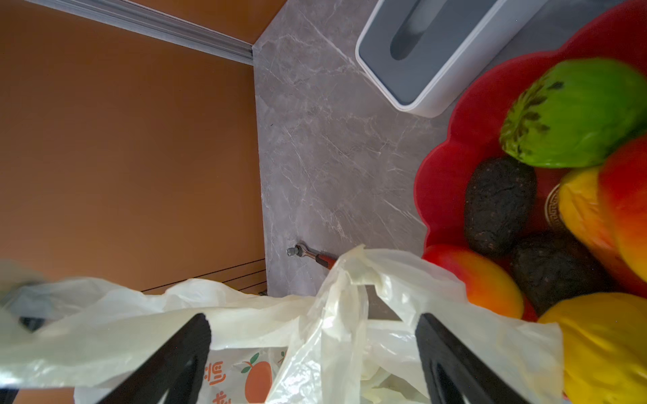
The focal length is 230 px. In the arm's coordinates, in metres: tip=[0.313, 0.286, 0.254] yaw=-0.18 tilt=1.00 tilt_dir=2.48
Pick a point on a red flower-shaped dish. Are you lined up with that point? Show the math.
Red flower-shaped dish: at (477, 128)
Going straight down, the gripper lands at: (478, 245)
Gap right in the picture ≈ -0.010 m
Gap up in the picture ≈ 0.101 m
Picture right, in the arm's axes = (cos(yaw), sin(yaw)) = (cos(-0.18), sin(-0.18)) = (0.984, -0.179)
Picture up, in the arm's axes = (-sin(yaw), cos(yaw)) = (0.179, 0.984)
Move = gap right * picture right + gap up * picture up = -0.010 * (0.984, -0.179) + 0.101 * (0.179, 0.984) = (0.008, 0.101) m
Target = tip + move = (0.313, 0.286) + (0.008, 0.101) = (0.321, 0.387) m
Distance to move = sqrt(0.008^2 + 0.101^2) = 0.101 m
Lined up (within 0.02 m)? 0.101 >= 0.02, so no
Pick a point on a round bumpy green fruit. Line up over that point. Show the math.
Round bumpy green fruit: at (580, 111)
Going straight down, the gripper lands at: (478, 245)
Gap right in the picture ≈ 0.057 m
Gap up in the picture ≈ 0.094 m
Picture right, in the arm's axes = (cos(yaw), sin(yaw)) = (cos(-0.18), sin(-0.18)) = (0.984, -0.179)
Picture up, in the arm's axes = (-sin(yaw), cos(yaw)) = (0.179, 0.984)
Move = gap right * picture right + gap up * picture up = 0.057 * (0.984, -0.179) + 0.094 * (0.179, 0.984) = (0.073, 0.082) m
Target = tip + move = (0.313, 0.286) + (0.073, 0.082) = (0.386, 0.368) m
Distance to move = sqrt(0.073^2 + 0.082^2) = 0.110 m
Lined up to begin with (within 0.02 m)? 0.110 >= 0.02, so no
